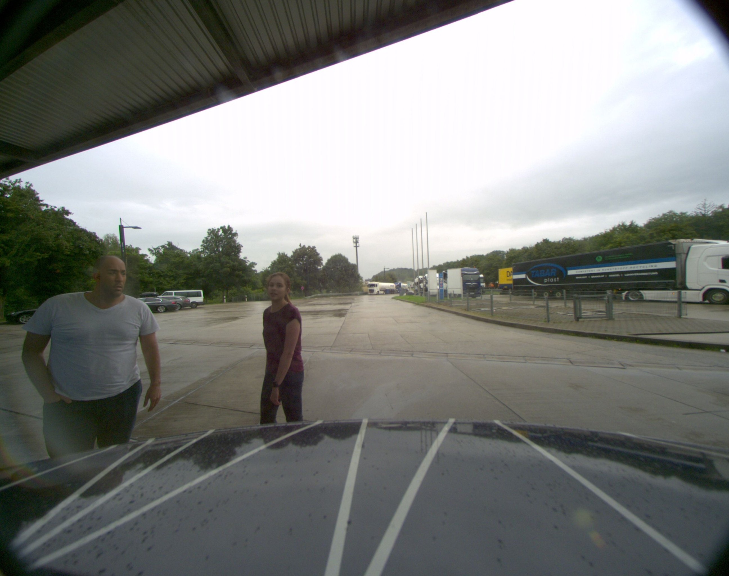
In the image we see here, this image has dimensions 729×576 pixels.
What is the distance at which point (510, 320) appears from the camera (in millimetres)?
10436

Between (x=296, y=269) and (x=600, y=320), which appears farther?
(x=296, y=269)

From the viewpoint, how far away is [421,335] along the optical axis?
8.78m

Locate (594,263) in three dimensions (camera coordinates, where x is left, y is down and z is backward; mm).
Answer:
(-18628, -2233, -20879)

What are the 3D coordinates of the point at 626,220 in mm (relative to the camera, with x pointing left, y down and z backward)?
(-39591, -10606, -38944)

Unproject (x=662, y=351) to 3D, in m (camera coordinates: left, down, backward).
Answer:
(-6.80, 1.38, -5.86)

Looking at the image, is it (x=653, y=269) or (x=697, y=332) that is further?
(x=653, y=269)

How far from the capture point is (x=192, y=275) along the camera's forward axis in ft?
137

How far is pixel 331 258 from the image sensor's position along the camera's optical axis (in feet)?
221

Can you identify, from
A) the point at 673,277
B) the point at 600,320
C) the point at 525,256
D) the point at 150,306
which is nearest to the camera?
the point at 600,320

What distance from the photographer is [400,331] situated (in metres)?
9.62

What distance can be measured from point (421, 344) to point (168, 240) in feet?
301

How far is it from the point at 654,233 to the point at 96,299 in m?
53.0

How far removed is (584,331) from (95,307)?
1038 centimetres

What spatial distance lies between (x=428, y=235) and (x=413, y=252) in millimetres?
7668

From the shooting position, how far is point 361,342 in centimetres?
799

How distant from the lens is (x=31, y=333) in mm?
1438

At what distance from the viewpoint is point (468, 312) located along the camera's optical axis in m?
13.6

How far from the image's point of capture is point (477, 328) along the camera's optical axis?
997cm

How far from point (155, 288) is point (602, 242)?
67.1m

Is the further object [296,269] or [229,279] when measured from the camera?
[296,269]

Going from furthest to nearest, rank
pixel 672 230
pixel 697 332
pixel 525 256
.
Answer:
pixel 525 256 → pixel 672 230 → pixel 697 332

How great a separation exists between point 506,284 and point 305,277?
41.7m
